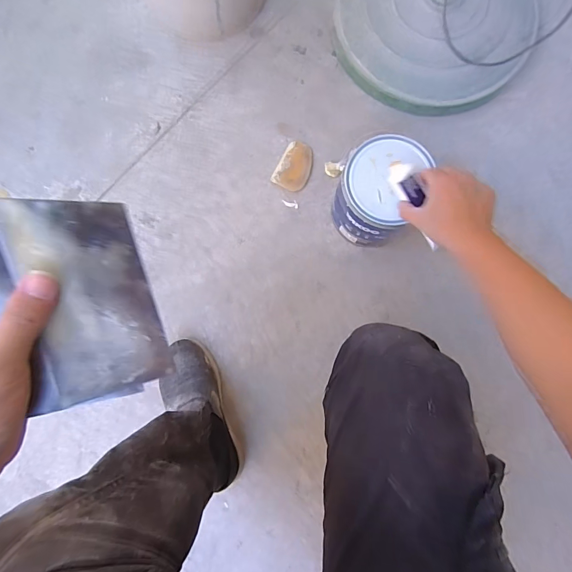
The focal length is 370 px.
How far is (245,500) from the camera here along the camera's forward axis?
0.67 meters

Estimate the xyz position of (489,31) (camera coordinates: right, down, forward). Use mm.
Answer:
(388, -486, 706)

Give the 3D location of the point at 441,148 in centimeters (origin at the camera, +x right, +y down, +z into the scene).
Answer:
(30.3, -26.8, 72.3)

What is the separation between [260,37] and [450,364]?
2.391 ft

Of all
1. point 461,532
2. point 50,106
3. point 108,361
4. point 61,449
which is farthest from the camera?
point 50,106

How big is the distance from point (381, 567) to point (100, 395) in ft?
1.10

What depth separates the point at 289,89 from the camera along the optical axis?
0.76m

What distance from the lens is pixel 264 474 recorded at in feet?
2.23

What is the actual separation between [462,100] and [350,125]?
8.57 inches

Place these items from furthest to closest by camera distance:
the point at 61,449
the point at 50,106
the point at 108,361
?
the point at 50,106
the point at 61,449
the point at 108,361

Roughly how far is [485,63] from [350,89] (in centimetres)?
25.6

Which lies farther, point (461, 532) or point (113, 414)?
point (113, 414)

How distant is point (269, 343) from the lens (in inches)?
27.72

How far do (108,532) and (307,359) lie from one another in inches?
18.17

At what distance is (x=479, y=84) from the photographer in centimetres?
71.5

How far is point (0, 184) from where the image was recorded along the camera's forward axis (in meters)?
0.74

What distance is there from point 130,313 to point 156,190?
1.814 feet

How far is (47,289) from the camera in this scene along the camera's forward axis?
224 mm

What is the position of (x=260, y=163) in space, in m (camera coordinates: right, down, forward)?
(-0.051, -0.246, 0.741)

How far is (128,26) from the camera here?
77.1 cm

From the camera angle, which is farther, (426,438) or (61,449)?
(61,449)

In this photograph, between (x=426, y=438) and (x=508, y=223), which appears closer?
(x=426, y=438)

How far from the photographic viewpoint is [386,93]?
28.57 inches
